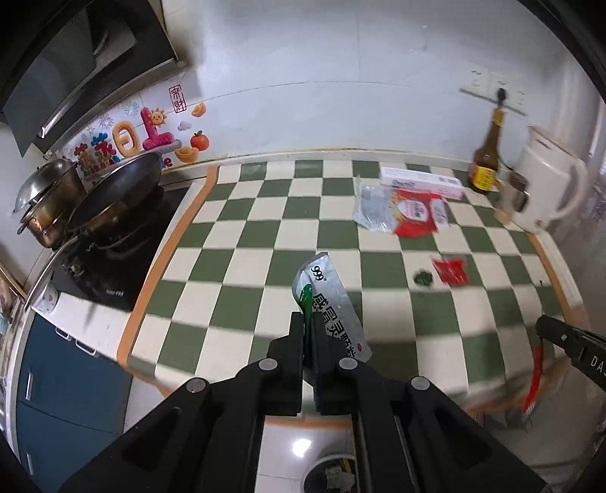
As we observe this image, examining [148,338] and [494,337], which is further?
[148,338]

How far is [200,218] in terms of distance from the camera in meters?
0.494

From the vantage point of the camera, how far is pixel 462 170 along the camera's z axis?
538 mm

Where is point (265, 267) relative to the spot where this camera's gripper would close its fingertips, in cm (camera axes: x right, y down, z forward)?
(-6.4, -1.8, 25.3)

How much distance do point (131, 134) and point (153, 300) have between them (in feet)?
1.858

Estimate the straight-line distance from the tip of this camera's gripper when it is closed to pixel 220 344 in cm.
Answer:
22.4

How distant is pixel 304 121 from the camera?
1.679 feet

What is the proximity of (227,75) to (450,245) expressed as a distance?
24.62 inches

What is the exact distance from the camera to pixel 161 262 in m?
0.410

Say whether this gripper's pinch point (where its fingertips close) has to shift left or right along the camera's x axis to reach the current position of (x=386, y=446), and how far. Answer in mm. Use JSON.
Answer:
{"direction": "right", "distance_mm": 20}

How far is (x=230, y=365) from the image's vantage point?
27.8cm

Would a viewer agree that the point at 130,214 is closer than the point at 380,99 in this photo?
Yes

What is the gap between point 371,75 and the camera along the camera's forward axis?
397 mm

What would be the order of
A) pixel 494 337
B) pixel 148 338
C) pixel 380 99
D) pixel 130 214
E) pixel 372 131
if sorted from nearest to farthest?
1. pixel 494 337
2. pixel 148 338
3. pixel 130 214
4. pixel 380 99
5. pixel 372 131

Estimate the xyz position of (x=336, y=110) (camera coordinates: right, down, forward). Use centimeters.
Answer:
(7.8, -35.8, 48.1)

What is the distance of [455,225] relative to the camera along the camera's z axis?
16.10 inches

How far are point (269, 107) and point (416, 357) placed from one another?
600 mm

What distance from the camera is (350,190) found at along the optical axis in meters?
0.505

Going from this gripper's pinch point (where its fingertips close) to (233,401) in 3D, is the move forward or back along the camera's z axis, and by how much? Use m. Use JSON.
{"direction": "back", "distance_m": 0.075}

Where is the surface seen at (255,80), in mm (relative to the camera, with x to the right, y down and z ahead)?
(-116, -420, 427)

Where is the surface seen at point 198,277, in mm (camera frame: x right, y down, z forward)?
(-189, 35, 382)

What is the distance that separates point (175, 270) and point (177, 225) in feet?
0.438

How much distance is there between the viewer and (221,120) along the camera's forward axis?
1.670 feet

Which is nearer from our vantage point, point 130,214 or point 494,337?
point 494,337

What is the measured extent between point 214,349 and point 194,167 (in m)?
0.550

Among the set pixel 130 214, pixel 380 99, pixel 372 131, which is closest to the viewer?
pixel 130 214

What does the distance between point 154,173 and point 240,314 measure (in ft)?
1.236
